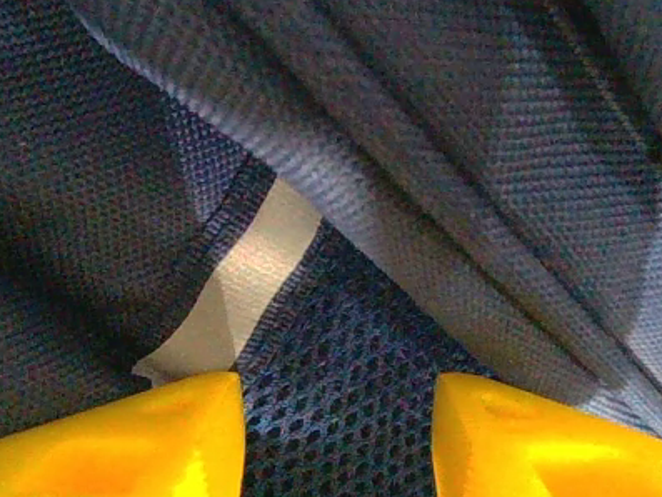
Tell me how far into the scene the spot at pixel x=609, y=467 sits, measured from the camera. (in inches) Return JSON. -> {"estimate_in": 2.8}
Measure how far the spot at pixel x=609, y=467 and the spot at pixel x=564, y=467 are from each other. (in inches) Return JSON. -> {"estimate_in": 0.2}
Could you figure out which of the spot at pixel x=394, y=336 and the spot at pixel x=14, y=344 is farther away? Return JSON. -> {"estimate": "spot at pixel x=394, y=336"}
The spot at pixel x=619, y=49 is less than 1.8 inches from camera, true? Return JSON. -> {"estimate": false}
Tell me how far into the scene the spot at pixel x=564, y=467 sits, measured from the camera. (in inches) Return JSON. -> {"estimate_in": 2.8}
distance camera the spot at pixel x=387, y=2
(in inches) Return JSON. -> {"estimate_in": 2.5}
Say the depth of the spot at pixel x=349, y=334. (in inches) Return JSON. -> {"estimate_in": 3.7}
